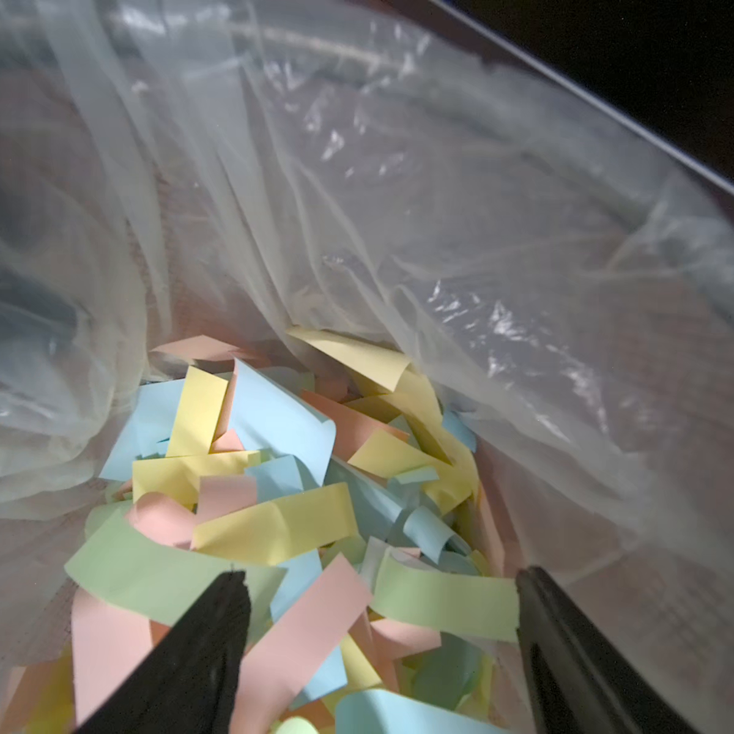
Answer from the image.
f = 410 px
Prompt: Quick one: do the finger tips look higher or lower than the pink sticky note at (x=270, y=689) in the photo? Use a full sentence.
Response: In the photo, the finger tips appear higher than the pink sticky note at (x=270, y=689).

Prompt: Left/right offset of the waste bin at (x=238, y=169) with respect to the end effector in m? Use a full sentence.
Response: Centering the tool tip on the waste bin at (x=238, y=169) calls for a sideways translation of 0.033 meters left.

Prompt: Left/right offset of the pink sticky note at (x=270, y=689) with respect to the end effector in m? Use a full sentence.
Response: Centering the tool tip on the pink sticky note at (x=270, y=689) calls for a sideways translation of 0.034 meters left.

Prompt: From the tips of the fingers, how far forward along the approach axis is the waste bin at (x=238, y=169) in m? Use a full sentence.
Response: Along where the gripper points, the separation between its tips and the waste bin at (x=238, y=169) is 0.035 meters.

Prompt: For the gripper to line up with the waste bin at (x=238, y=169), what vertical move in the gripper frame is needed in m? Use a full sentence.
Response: In the wrist view, the vertical jog that puts the tool tip in line with the waste bin at (x=238, y=169) is 0.082 meters up.

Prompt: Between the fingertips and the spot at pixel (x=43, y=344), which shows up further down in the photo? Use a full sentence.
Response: The fingertips are further down in the photo.

